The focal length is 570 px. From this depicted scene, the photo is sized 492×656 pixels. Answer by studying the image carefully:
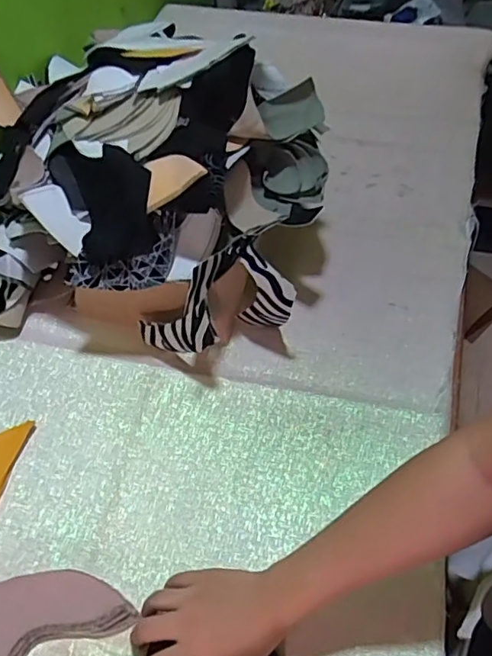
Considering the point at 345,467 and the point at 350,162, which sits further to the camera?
the point at 350,162

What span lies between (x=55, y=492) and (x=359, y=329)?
1.252ft

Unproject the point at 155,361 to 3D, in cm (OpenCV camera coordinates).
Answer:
(-10.4, 4.0, 65.5)

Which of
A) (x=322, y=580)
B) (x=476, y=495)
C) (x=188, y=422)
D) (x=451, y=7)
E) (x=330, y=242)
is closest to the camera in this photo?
(x=476, y=495)

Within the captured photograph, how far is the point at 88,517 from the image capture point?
0.56m

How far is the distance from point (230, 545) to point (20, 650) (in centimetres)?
20.3

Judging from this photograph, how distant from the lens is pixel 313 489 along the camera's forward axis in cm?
56.4

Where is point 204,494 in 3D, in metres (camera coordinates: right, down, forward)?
(-0.042, 0.168, 0.569)

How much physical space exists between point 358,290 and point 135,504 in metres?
0.36

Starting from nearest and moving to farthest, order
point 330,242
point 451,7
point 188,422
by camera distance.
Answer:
1. point 188,422
2. point 330,242
3. point 451,7

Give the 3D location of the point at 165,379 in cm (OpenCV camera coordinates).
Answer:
(-9.1, 5.9, 64.2)

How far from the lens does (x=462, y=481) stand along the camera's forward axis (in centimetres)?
38.2

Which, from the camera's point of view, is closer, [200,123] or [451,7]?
[200,123]

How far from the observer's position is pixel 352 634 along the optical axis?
489 millimetres

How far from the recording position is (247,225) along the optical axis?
58.4 centimetres

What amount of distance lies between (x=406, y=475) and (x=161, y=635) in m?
0.24

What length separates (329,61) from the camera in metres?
0.99

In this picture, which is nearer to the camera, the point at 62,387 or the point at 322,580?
the point at 322,580

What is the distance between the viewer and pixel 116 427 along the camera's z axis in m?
0.62

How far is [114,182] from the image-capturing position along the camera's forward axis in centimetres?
56.5

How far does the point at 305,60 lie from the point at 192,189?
0.59m

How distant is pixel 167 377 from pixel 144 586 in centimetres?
22.1

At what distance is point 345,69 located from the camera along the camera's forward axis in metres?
0.98
